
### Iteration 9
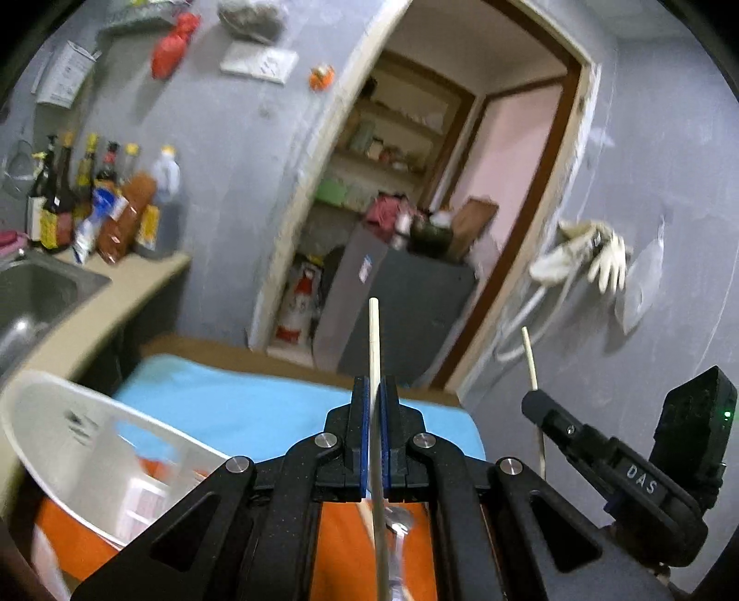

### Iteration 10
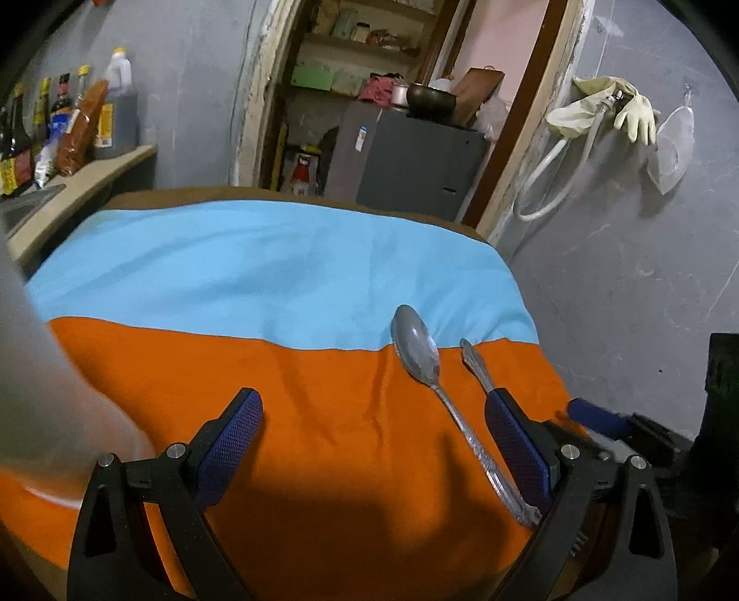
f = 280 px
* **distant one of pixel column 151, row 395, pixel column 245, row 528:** Pixel column 151, row 395.
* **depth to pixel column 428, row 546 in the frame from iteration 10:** 9.9 cm.
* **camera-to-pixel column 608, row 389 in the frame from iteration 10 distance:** 50.3 cm.
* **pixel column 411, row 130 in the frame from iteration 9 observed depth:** 174.3 cm.
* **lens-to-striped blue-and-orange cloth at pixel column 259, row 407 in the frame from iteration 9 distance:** 29.1 cm.
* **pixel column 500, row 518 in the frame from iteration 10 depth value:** 11.5 cm.
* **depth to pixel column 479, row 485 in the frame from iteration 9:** 6.2 cm.
